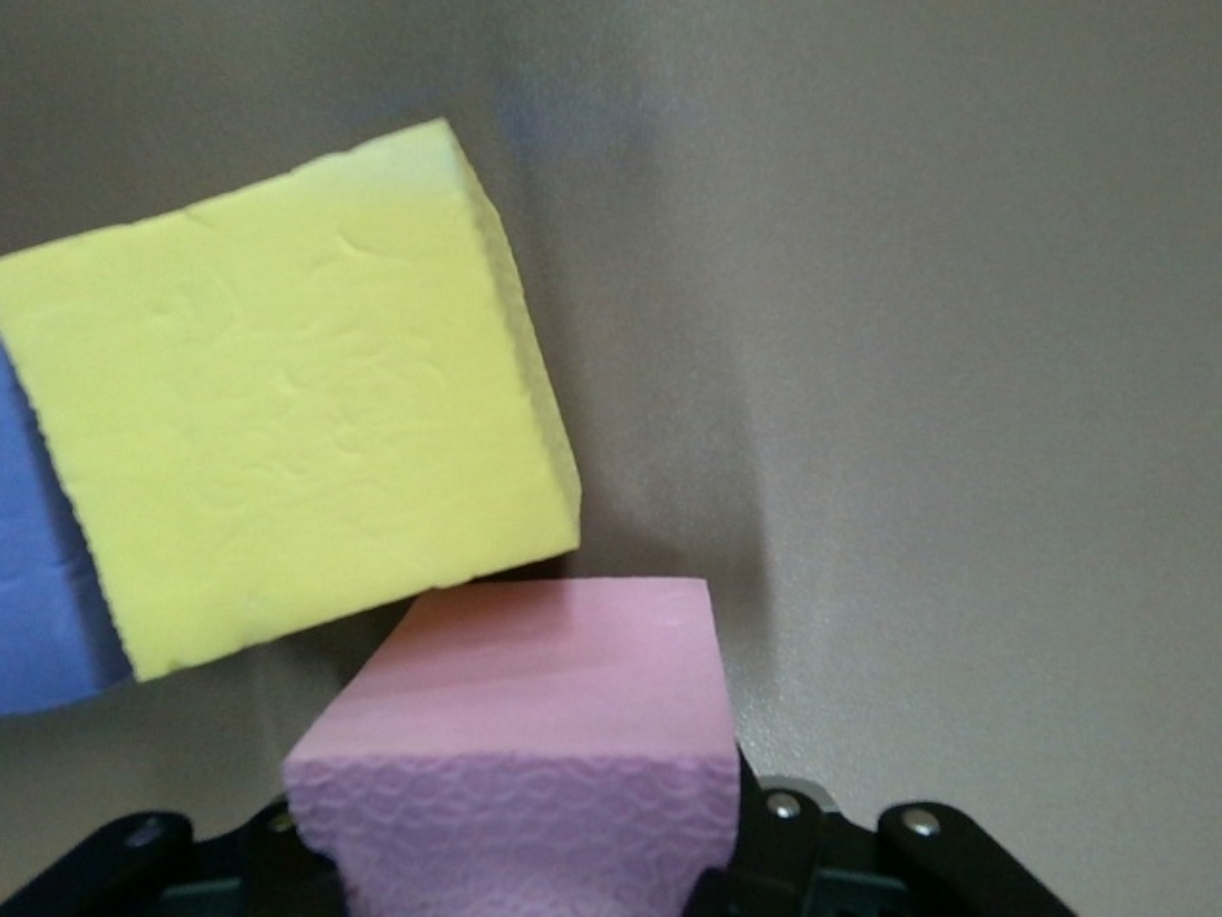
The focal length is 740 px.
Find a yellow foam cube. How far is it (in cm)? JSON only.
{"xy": [285, 392], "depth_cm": 10.0}
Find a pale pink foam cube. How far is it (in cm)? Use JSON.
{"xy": [535, 755], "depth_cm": 9.2}
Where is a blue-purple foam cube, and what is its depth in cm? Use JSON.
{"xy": [42, 574], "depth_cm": 10.0}
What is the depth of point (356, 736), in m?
0.10
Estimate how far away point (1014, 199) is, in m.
0.16
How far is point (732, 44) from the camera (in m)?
0.15
